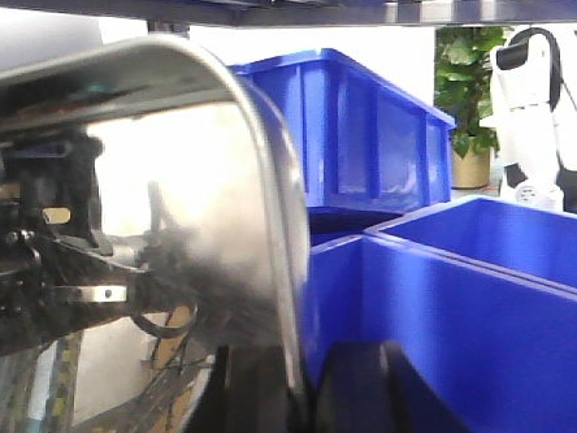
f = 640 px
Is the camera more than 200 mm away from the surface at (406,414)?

no

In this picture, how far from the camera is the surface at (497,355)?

About 648 mm from the camera.

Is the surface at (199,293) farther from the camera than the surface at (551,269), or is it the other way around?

The surface at (551,269) is deeper.

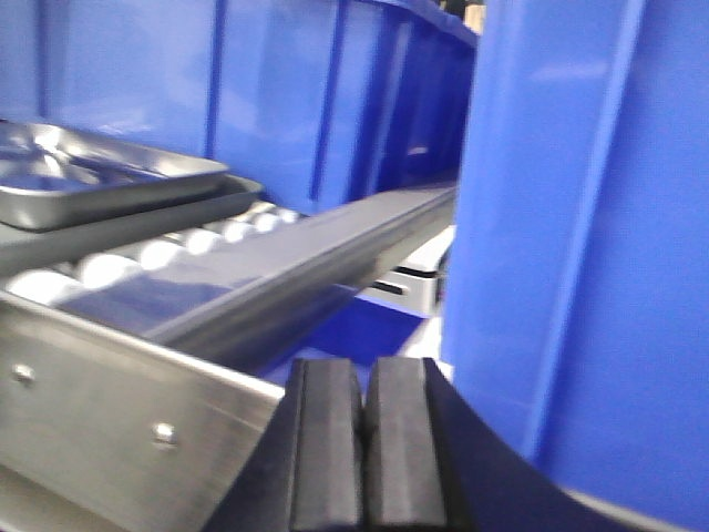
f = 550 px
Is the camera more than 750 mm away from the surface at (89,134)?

no

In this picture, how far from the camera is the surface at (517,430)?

About 163 mm from the camera.

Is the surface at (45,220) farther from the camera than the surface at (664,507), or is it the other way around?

The surface at (45,220) is deeper.

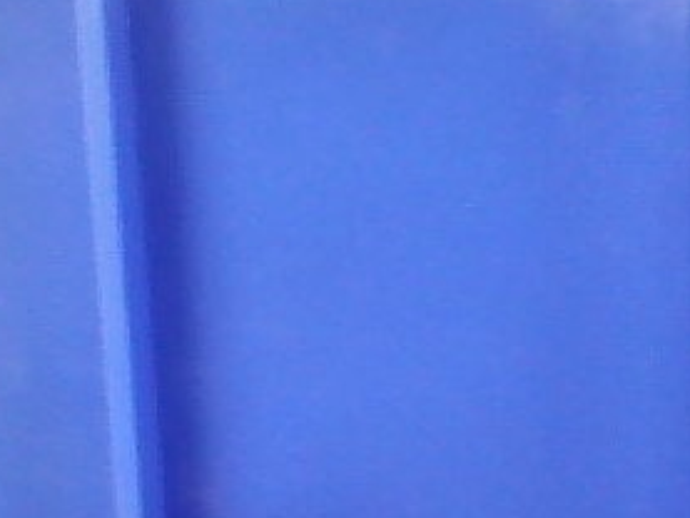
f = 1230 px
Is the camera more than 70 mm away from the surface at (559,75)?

yes

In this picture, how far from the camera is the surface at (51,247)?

About 151 mm from the camera.

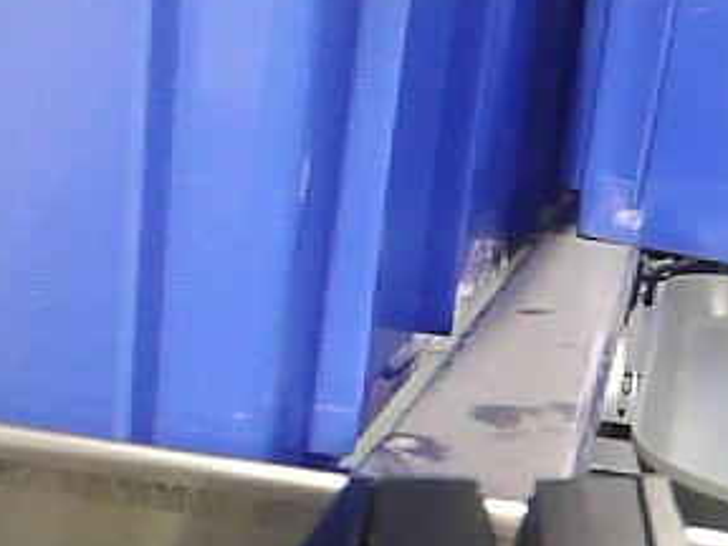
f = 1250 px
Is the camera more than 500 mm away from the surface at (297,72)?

no

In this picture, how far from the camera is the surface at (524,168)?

About 456 mm from the camera.

